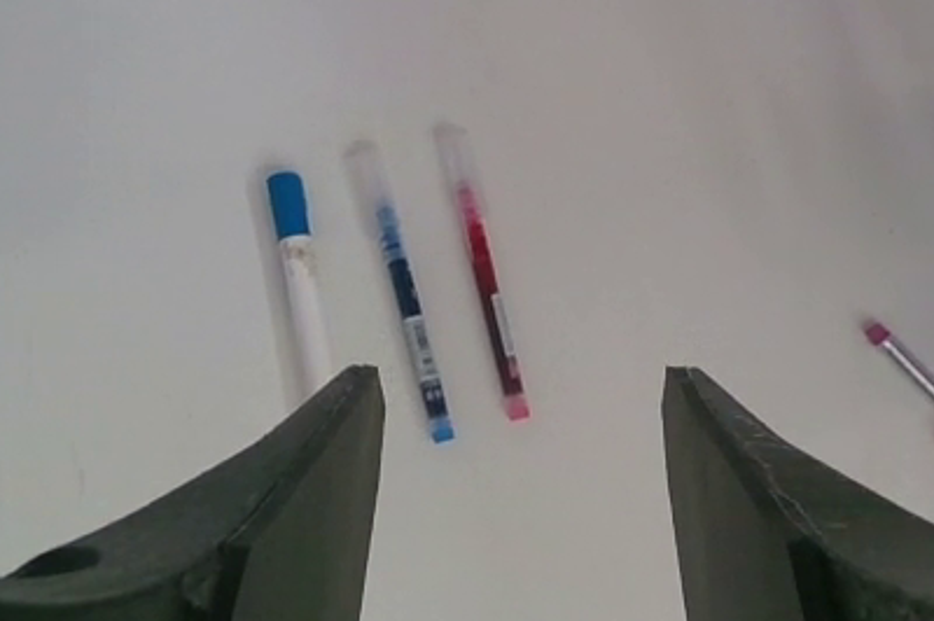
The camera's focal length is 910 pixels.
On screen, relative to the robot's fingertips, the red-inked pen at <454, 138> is higher.
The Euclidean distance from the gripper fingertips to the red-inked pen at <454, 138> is 31.3 centimeters.
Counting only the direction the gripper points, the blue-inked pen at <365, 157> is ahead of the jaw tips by 24.3 centimeters.
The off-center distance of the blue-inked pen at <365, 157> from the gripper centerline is 7.6 centimeters left.
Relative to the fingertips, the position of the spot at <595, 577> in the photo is lower.
